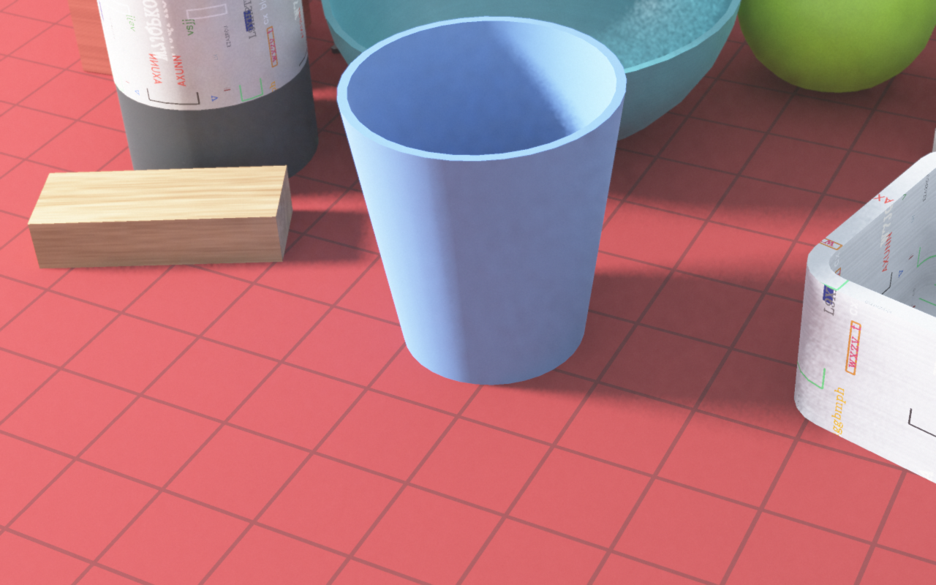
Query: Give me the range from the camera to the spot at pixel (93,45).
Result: 69 centimetres
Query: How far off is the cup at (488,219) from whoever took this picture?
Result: 46 centimetres
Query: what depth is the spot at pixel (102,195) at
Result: 58 centimetres
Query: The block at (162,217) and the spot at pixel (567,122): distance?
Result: 15 centimetres
